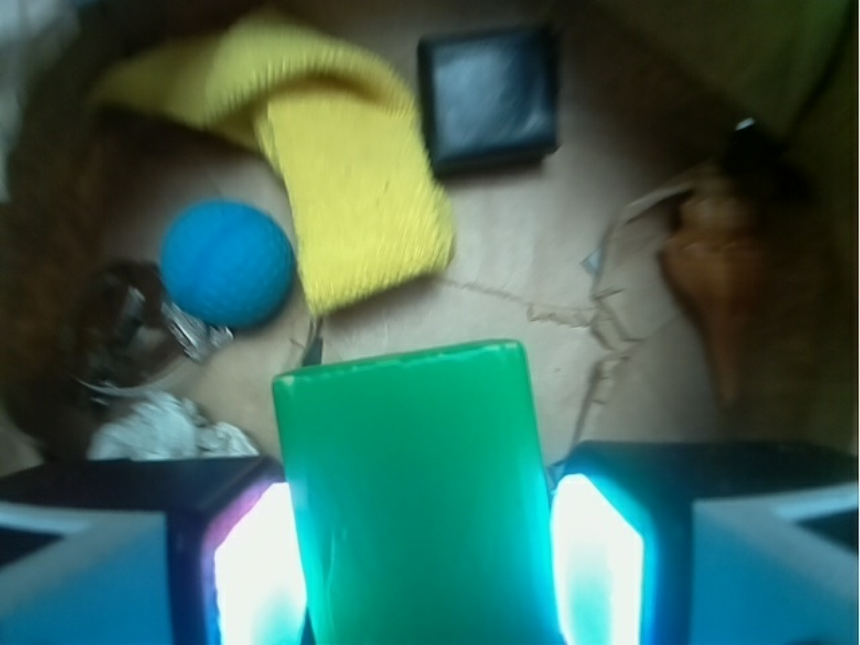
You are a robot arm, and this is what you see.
The span of the blue ball from edge to edge is 3.9 centimetres.
The black wallet is roughly 4.7 centimetres across.
